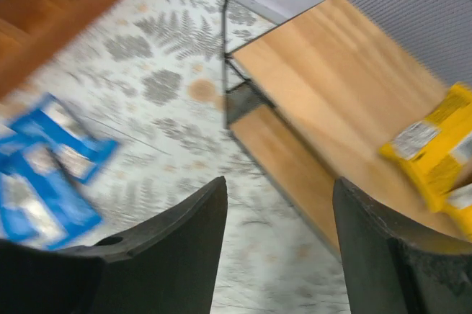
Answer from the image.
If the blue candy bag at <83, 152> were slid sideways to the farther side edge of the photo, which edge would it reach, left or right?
Right.
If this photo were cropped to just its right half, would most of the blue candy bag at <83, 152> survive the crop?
No.
